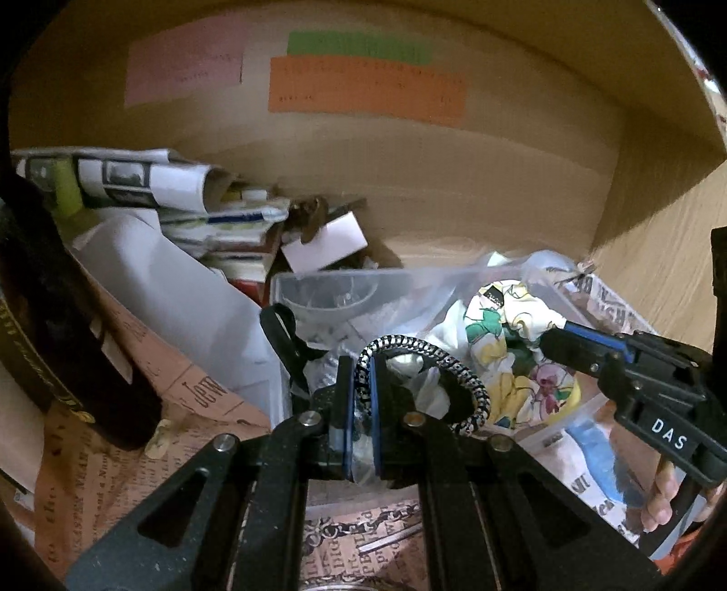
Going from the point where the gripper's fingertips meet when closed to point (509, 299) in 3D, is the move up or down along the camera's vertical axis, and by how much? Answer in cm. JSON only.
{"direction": "up", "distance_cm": 3.1}

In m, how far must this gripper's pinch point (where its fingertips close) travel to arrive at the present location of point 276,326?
0.051

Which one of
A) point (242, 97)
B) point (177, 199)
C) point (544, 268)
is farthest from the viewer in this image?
point (544, 268)

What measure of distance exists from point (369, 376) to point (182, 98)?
12.35 inches

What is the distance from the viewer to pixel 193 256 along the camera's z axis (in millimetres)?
173

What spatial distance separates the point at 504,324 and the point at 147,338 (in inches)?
8.67

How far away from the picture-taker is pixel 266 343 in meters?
0.223

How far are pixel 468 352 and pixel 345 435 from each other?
10.7 cm

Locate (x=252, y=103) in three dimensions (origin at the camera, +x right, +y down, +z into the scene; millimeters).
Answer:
(-111, -190, 216)

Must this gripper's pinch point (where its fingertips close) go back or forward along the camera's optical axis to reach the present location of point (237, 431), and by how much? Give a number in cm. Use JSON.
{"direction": "forward", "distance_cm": 3.9}

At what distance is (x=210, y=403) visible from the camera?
160 mm

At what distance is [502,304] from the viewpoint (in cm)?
15.4

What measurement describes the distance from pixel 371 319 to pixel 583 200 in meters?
0.394

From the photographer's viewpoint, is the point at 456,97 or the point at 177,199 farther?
the point at 456,97

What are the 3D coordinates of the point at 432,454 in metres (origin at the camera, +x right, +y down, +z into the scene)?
(0.018, 0.042, 0.063)

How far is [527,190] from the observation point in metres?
0.314

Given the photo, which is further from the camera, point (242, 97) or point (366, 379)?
point (242, 97)

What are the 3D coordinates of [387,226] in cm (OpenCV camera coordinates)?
(2.9, -8.0, 32.4)

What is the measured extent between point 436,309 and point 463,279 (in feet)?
0.172

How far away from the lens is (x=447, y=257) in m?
0.363

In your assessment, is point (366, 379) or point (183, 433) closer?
point (366, 379)

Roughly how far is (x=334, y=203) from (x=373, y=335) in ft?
0.492

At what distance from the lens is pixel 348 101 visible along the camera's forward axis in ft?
0.760

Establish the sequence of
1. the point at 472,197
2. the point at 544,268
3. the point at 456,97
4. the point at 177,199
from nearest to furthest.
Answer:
the point at 177,199, the point at 456,97, the point at 472,197, the point at 544,268

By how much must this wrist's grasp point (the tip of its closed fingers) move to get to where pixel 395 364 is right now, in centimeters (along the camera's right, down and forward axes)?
(1.7, 0.2, 1.2)

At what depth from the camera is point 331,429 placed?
77mm

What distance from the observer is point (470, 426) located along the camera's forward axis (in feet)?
0.363
